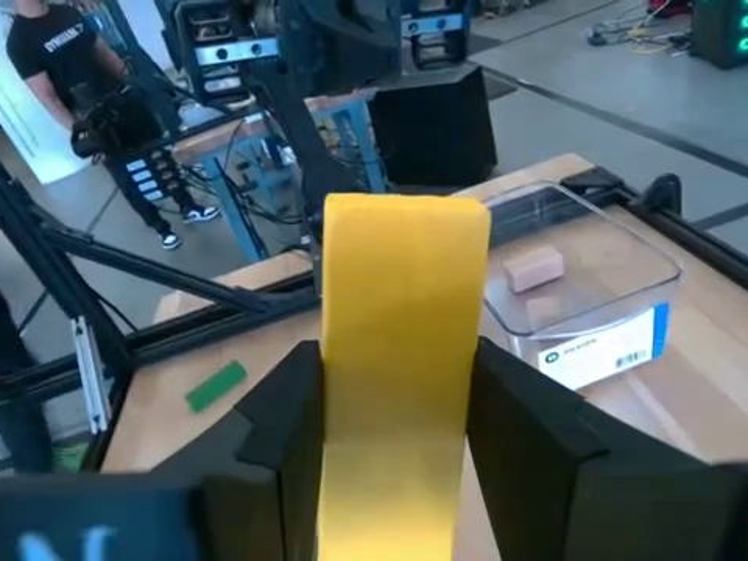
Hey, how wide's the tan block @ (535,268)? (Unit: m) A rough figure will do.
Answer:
0.04m
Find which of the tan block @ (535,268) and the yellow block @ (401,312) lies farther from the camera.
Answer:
the tan block
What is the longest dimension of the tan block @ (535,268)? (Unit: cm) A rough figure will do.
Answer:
7cm
